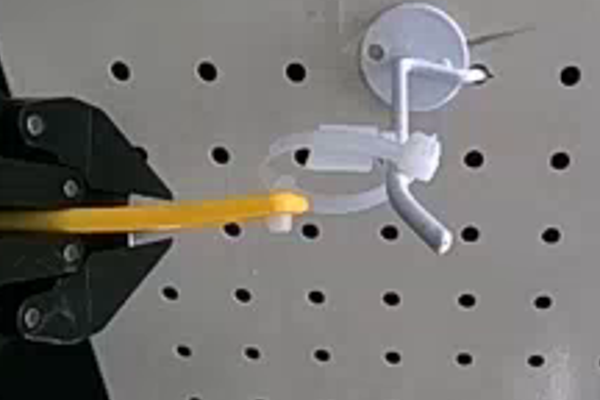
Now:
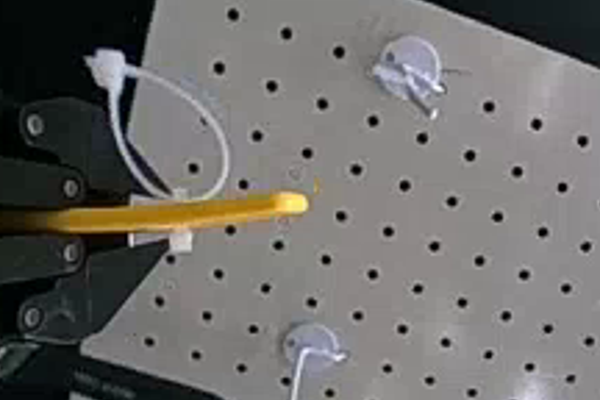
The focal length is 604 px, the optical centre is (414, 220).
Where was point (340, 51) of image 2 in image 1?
[297, 70]
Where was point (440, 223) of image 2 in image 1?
[541, 270]
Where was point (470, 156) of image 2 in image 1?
[561, 162]
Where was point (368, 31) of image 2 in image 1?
[328, 20]
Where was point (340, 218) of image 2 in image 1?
[391, 298]
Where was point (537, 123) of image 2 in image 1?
out of view
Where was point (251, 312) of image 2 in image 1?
out of view
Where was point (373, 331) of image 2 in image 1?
out of view
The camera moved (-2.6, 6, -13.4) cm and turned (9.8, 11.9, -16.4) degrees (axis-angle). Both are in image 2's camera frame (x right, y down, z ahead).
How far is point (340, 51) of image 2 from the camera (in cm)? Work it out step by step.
Match in image 1: (297, 70)
Lens distortion: small
Corrected for the turn = (297, 70) rotated by (-9.8, -11.9, 16.4) degrees = (202, 124)
Shift in x = 202 - 340 = -138 px
Pixels from centre = 202 - 414 = -212 px
Depth = (focal length * move right - pixels from centre * move ahead) / shift = (604 * (-2.6) - (-212) * (-13.4)) / (-138) = (-1570.4 - 2840.8) / (-138) = -4411.2 / (-138) = 32.0 cm
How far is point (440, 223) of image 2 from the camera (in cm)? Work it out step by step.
Match in image 1: (541, 270)
Lens distortion: small
Corrected for the turn = (541, 270) rotated by (-9.8, -11.9, 16.4) degrees = (383, 390)
Shift in y = 390 - 223 = 167 px
Pixels from centre = 390 - 220 = 170 px
Depth = (focal length * move down - pixels from centre * move ahead) / shift = (604 * 6 - 170 * (-13.4)) / 167 = (3624 - (-2278)) / 167 = 5902 / 167 = 35.3 cm
